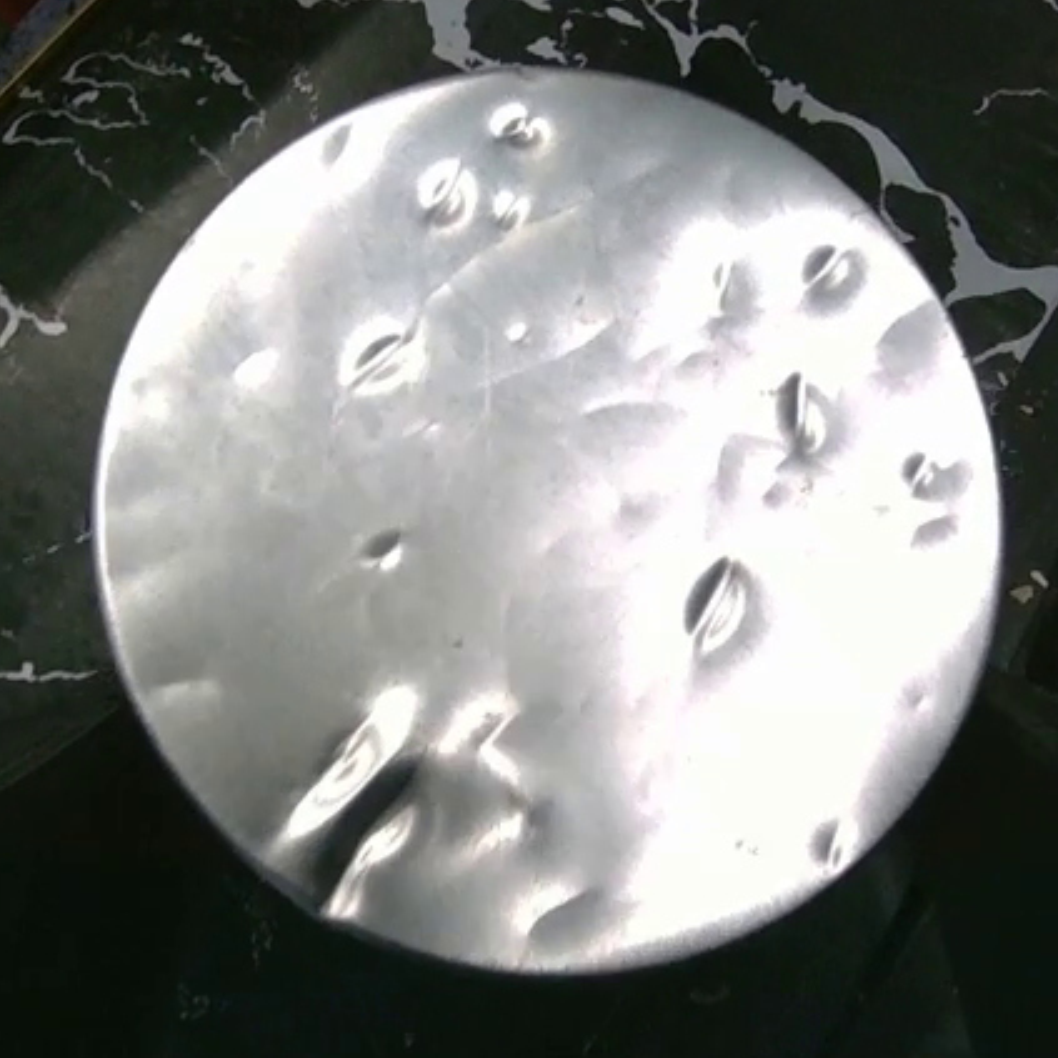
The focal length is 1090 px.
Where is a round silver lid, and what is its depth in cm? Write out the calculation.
Position in the image: (544, 539)
Edges: (98, 521), (999, 521)
Apparent span = 999 - 98 = 901 px
Real span ≈ 8.0 cm
Depth = focal length × real span / apparent span = 1090 × 8.0 / 901 = 9.7 cm
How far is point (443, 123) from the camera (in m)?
0.098
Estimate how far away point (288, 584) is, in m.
0.091
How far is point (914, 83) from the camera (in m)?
0.179
